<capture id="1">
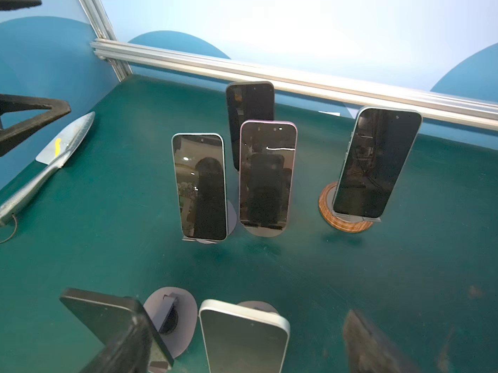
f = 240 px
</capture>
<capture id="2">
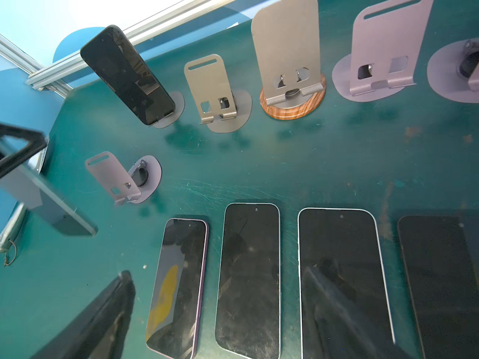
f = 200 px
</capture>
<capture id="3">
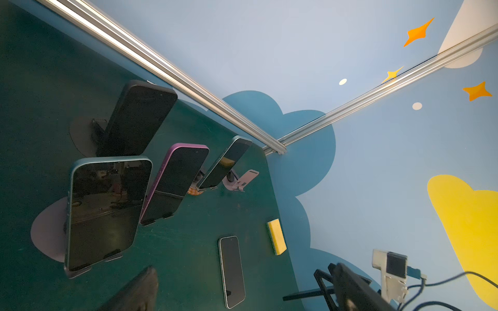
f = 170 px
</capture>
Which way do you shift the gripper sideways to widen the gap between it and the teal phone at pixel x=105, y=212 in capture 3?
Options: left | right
right
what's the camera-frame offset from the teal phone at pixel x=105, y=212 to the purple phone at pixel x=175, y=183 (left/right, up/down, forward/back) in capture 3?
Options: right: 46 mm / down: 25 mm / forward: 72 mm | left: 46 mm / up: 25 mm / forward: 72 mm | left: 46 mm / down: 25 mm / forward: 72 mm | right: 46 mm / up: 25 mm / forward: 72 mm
right: 46 mm / up: 25 mm / forward: 72 mm
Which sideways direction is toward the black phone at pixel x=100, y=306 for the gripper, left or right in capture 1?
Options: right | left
left
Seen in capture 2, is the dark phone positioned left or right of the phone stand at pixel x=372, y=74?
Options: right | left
left
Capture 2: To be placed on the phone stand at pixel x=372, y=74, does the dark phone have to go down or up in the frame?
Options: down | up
up
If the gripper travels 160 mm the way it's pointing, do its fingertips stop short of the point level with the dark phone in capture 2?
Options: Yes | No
No
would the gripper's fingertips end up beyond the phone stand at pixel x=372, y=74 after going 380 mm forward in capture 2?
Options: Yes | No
Yes
